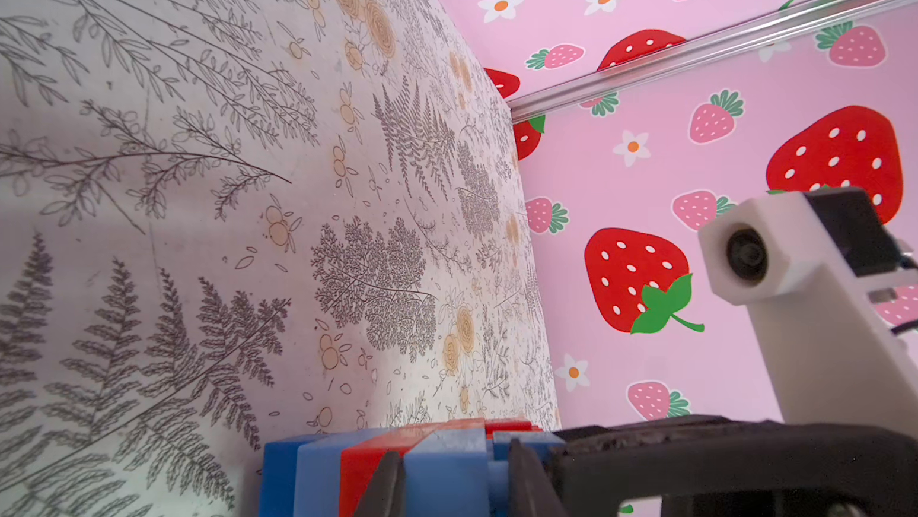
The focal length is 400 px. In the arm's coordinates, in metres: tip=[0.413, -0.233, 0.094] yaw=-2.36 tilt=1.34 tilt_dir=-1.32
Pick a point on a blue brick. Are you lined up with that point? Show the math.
Blue brick: at (443, 514)
Going straight down, the gripper lands at: (369, 464)
Gap right in the image ≈ -0.015 m (as if seen from straight overhead; perspective puts the point's pixel right of the landing spot)
Gap up in the image ≈ -0.009 m
Image right, in the arm's axes = (cos(yaw), sin(yaw)) = (cos(-2.36), sin(-2.36)) = (-0.710, -0.704)
Image up, in the arm's axes = (-sin(yaw), cos(yaw)) = (0.704, -0.710)
Move = gap right × image right + gap up × image up = -0.015 × (-0.710, -0.704) + (-0.009) × (0.704, -0.710) = (0.004, 0.017) m
Goal = tip + move = (0.413, -0.233) + (0.004, 0.017) = (0.417, -0.216) m
Length of the move = √(0.004² + 0.017²) = 0.017 m
Lined up (within 0.02 m)? 0.017 < 0.02, so yes
